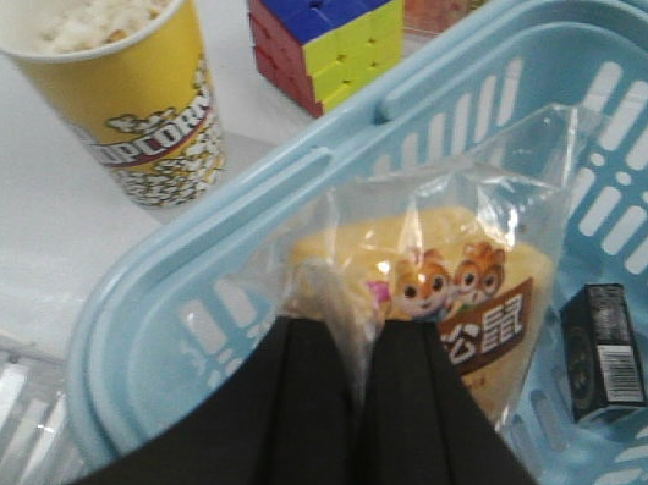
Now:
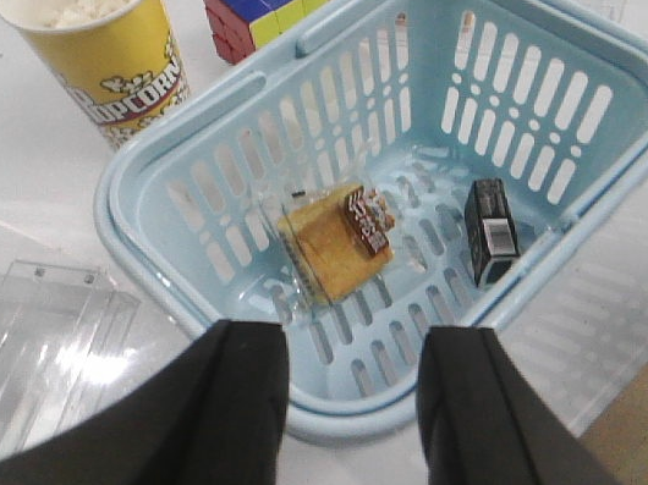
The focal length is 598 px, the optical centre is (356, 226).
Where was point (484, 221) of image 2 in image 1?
[600, 347]
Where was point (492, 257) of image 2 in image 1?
[609, 403]
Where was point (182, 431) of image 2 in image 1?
on the gripper
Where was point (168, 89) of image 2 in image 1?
[193, 127]
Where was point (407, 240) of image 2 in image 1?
hidden
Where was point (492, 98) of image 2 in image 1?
[620, 174]
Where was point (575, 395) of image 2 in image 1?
out of view
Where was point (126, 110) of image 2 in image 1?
[138, 153]
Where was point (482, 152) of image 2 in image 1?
[589, 232]
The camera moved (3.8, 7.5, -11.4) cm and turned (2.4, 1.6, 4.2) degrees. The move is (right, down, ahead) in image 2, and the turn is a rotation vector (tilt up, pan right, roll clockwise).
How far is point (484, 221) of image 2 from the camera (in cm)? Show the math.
In image 1: (600, 347)
Lens distortion: small
Corrected for the turn = (600, 347) rotated by (-2.4, -1.6, -4.2) degrees = (592, 354)
Disparity in y = 354 - 221 = 133 px
Pixels from centre = 354 - 226 = 128 px
Depth = (focal length · move down - pixels from centre · move ahead) / disparity = (598 · 7.5 - 128 · (-11.4)) / 133 = (4485 - (-1459.2)) / 133 = 5944.2 / 133 = 44.7 cm
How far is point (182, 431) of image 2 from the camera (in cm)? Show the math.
In image 1: it moves with the camera, so can't triangulate
Depth ≈ 8.1 cm
